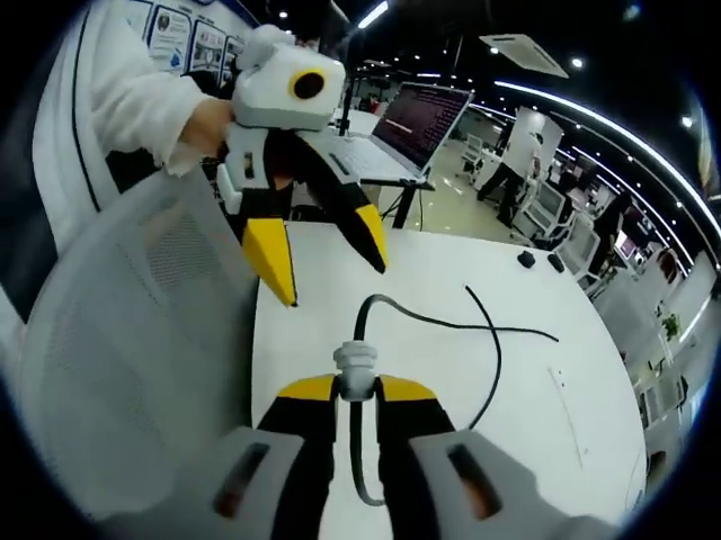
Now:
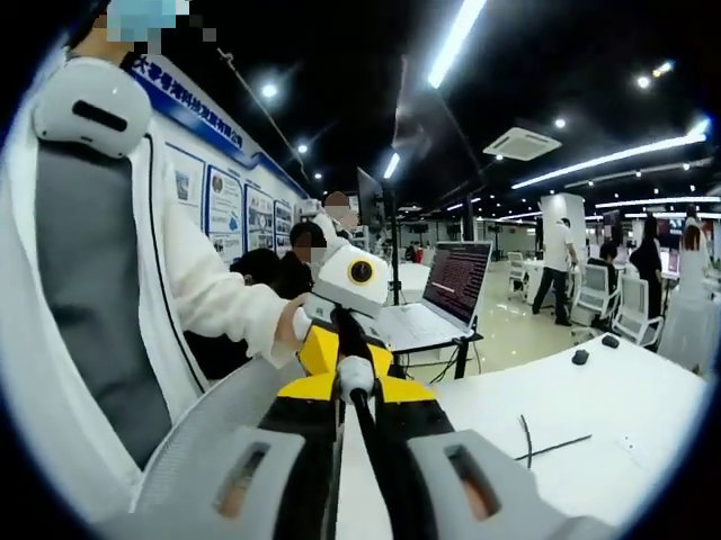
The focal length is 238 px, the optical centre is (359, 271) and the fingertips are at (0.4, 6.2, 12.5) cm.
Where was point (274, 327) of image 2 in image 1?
[181, 126]
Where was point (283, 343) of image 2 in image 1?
[190, 146]
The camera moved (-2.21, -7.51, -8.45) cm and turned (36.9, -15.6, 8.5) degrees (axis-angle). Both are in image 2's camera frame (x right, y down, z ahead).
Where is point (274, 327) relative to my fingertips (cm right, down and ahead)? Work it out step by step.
In image 1: (181, 126)
Lens distortion: too large to triangulate
Estimated depth ~ 31.6 cm
Right of the camera ~ -12.1 cm
Down from the camera ~ 8.1 cm
From the fingertips = (right, down, depth) - fingertips = (-12.1, 8.1, 31.6) - (0.4, 6.2, 12.5) = (-12.5, 1.9, 19.1) cm
Would closing now pinch that exact spot? no
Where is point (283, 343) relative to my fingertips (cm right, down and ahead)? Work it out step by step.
In image 1: (190, 146)
Lens distortion: too large to triangulate
Estimated depth ~ 31.7 cm
Right of the camera ~ -10.9 cm
Down from the camera ~ 10.4 cm
From the fingertips = (right, down, depth) - fingertips = (-10.9, 10.4, 31.7) - (0.4, 6.2, 12.5) = (-11.3, 4.2, 19.2) cm
Would closing now pinch that exact spot? no
